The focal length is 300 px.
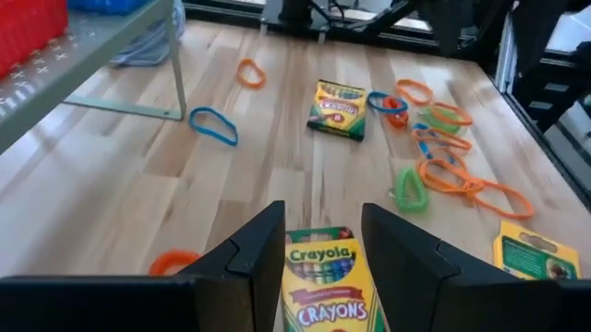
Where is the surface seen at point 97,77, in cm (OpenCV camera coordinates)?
(-27.4, -12.6, 40.6)

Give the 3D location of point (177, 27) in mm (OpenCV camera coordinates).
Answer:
(-185, -219, 459)

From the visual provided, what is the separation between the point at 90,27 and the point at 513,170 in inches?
18.34

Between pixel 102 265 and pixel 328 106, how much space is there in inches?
11.92

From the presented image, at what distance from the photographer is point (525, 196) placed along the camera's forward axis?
34.5 cm

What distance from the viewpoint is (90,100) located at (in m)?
0.368

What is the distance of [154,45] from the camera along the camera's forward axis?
43.8cm

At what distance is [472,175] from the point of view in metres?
0.360

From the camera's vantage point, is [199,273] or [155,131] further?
[155,131]

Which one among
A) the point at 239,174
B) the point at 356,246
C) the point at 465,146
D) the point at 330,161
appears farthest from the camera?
the point at 465,146

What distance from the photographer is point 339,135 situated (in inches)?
14.90

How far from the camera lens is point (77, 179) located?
28.7 cm

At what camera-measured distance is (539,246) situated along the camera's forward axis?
0.284 m

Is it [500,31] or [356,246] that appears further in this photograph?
[500,31]

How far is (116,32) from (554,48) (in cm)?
76.1

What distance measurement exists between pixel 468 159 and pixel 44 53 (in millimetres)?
428

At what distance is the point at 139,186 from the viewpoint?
0.952 ft
